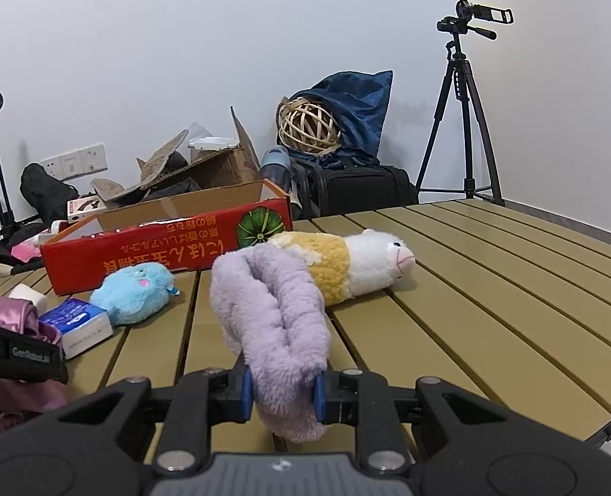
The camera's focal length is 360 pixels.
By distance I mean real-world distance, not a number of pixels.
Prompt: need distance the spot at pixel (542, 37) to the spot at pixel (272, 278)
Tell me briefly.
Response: Somewhere around 1971 mm.

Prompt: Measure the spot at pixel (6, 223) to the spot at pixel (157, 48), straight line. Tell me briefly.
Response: Roughly 738 mm in a straight line.

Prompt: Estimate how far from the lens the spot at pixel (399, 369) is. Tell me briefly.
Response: It's 208 mm away.

